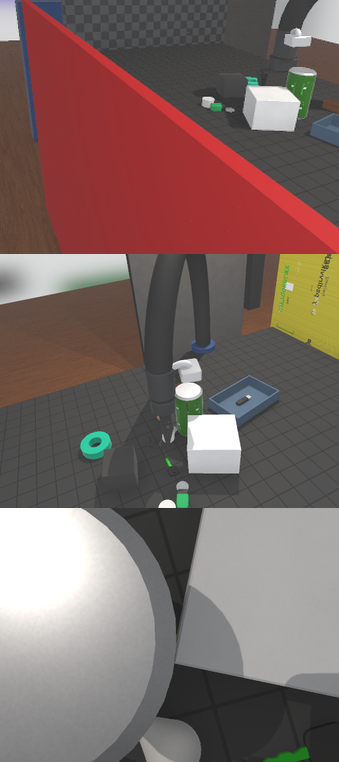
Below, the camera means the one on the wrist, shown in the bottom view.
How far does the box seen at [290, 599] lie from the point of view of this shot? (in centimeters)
10.5
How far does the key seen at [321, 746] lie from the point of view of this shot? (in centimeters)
17.7
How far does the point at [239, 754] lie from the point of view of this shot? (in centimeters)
18.1
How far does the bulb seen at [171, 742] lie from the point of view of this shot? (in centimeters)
15.4
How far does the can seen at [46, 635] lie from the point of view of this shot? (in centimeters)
6.0
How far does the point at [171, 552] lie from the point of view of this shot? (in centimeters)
18.1
